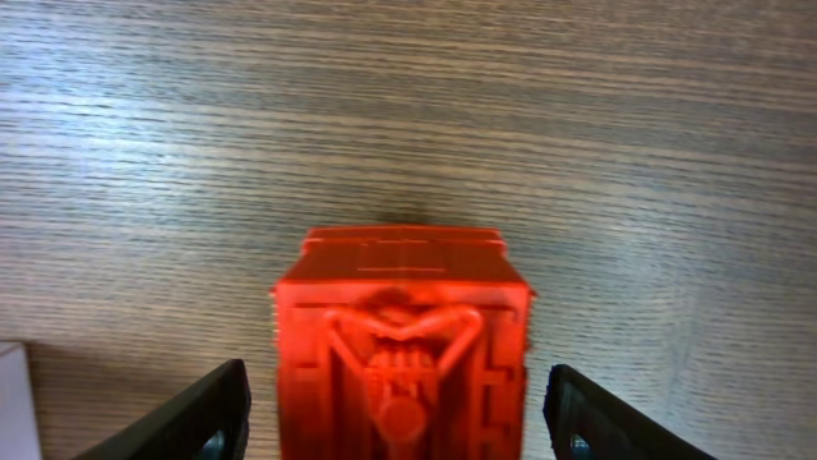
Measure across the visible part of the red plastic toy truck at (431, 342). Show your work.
Physical size ≈ 4.3 cm
Opposite edges: (278, 342), (525, 342)
Size in the image = 525 − 278 = 247 px
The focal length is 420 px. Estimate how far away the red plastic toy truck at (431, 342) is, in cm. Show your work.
Distance from the camera = focal length × physical size / size in the image = 420 × 4.3 / 247 = 7.3 cm
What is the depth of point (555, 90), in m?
0.129
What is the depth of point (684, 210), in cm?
13.6
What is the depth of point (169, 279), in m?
0.139
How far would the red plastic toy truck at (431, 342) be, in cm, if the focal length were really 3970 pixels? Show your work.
Distance from the camera = focal length × physical size / size in the image = 3970 × 4.3 / 247 = 69.1 cm
